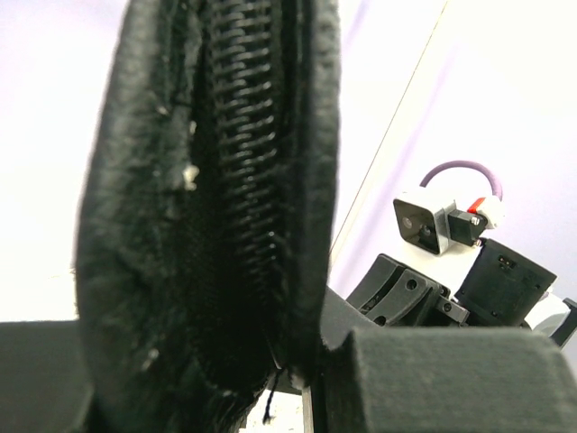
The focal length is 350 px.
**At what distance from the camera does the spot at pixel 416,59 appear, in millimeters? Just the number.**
730

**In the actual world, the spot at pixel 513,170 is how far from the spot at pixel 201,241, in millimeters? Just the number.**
774

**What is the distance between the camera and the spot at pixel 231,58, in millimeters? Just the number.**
63

